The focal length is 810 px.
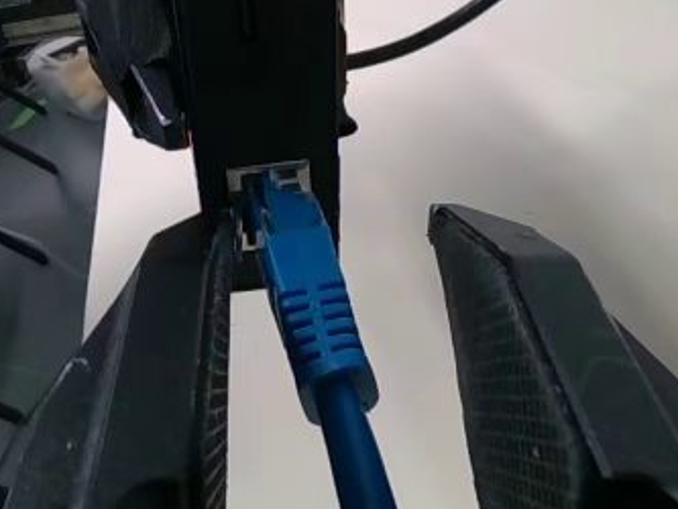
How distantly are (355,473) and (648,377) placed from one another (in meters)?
0.028

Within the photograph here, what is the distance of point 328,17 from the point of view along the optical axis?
0.104 meters

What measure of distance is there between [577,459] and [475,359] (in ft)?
0.084

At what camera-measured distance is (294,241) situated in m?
0.100

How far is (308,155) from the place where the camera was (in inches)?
4.49

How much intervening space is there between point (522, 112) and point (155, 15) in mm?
235

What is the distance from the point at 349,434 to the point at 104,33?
79 millimetres

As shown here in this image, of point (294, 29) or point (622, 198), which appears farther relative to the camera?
point (622, 198)

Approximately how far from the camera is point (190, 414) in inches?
2.53

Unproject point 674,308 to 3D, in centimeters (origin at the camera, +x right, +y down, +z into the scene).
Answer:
(9.7, 1.5, 24.6)

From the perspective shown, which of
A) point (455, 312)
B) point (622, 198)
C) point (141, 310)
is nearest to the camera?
point (141, 310)

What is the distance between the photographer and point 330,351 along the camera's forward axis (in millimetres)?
85

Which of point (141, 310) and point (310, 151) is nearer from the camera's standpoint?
point (141, 310)

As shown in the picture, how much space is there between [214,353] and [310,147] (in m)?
0.048

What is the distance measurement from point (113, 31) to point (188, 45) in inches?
1.10

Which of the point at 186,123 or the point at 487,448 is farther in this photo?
the point at 186,123

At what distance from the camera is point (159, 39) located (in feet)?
0.399

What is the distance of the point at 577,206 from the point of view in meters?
0.289

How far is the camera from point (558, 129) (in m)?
0.318

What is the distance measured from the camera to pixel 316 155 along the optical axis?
0.114m

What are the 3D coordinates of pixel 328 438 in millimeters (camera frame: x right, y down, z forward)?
(-1, 18, 83)

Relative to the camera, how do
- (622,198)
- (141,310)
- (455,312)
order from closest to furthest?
(141,310), (455,312), (622,198)

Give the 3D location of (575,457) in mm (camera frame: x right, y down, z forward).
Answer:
(17, 15, 63)
